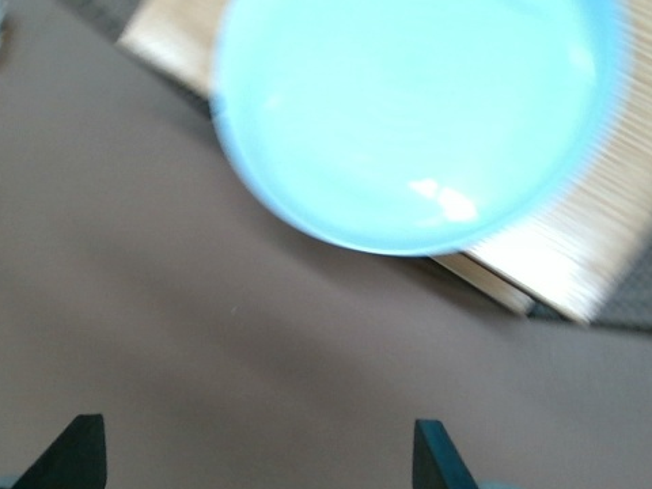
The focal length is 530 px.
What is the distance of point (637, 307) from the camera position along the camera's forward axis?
1.247 feet

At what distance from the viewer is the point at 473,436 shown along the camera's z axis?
39.2 centimetres

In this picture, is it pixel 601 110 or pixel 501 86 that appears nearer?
pixel 601 110

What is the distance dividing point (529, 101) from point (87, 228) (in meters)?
0.392

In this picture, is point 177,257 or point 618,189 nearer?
point 618,189

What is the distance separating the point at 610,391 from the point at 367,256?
0.197 meters

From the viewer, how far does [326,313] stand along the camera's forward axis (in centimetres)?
42.4

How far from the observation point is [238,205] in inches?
17.69

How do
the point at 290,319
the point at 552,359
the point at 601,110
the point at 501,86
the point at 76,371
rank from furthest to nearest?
the point at 76,371 > the point at 290,319 > the point at 552,359 > the point at 501,86 > the point at 601,110

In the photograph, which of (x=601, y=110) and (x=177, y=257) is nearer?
(x=601, y=110)

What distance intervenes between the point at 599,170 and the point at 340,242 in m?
0.121

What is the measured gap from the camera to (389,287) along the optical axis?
41.7 centimetres

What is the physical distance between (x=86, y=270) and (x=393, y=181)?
1.102 feet

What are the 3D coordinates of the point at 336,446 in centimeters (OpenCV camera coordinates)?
(0.8, 15.7, 41.1)

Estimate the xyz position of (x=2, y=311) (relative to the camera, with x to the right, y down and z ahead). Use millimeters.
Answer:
(-309, 64, 484)

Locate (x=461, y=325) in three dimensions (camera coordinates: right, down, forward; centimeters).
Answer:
(10.2, 6.1, 40.3)

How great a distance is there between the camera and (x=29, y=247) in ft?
1.593

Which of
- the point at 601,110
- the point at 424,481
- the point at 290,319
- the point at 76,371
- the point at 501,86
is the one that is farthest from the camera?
the point at 76,371

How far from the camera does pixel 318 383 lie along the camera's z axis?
419 mm

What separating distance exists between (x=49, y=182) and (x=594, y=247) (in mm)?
463

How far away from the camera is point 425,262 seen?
1.359 feet

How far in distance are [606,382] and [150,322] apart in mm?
360

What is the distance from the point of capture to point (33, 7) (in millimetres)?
515
